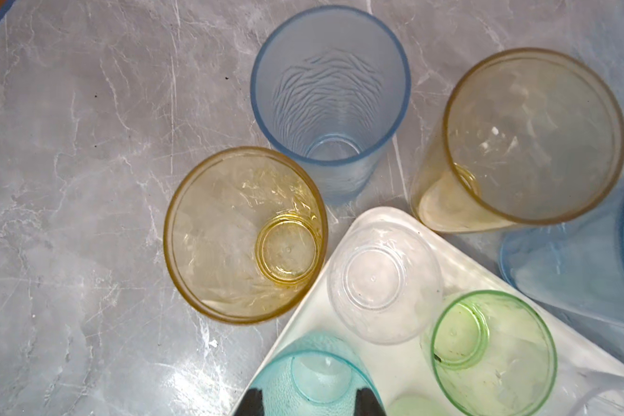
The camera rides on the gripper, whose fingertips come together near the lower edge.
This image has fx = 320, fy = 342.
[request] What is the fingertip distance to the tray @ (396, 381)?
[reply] Something like 20.3 centimetres.
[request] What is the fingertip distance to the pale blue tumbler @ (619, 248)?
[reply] Something like 14.9 centimetres.
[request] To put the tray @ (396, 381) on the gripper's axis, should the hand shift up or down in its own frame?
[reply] Go down.
